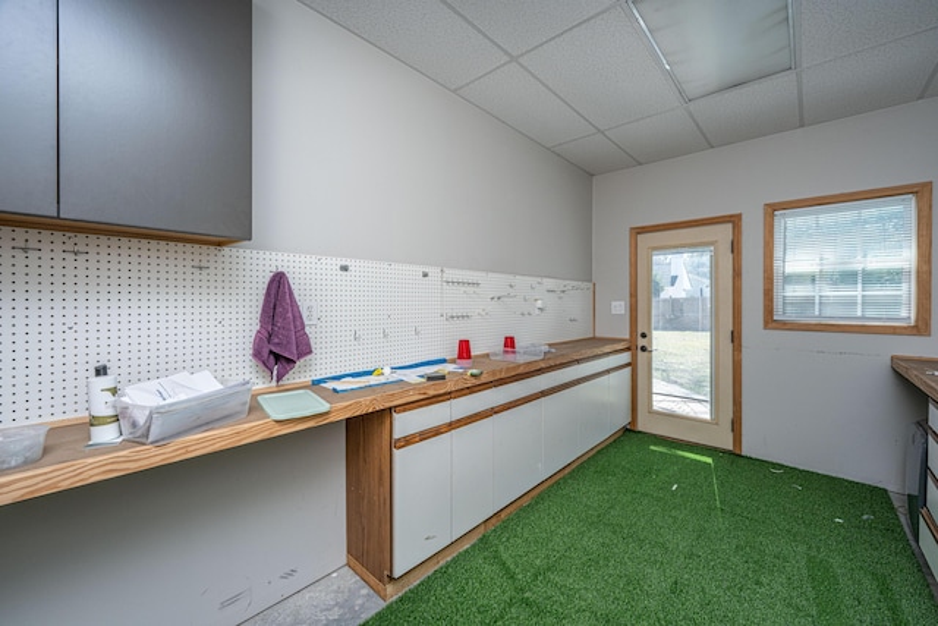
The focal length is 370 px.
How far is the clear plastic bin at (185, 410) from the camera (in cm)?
106.7
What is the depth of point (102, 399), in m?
1.070
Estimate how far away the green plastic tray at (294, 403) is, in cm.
138.0
